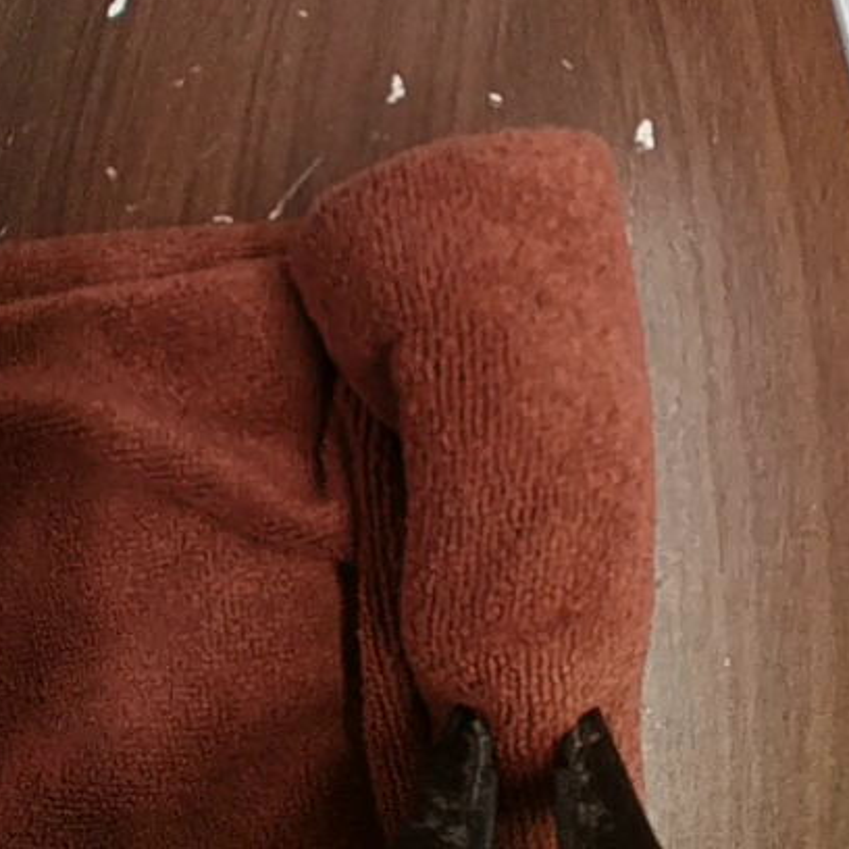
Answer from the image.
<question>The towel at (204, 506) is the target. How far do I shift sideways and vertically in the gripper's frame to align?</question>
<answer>left by 5.0cm; up by 2.6cm</answer>
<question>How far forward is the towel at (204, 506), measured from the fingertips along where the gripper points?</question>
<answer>2.0cm</answer>
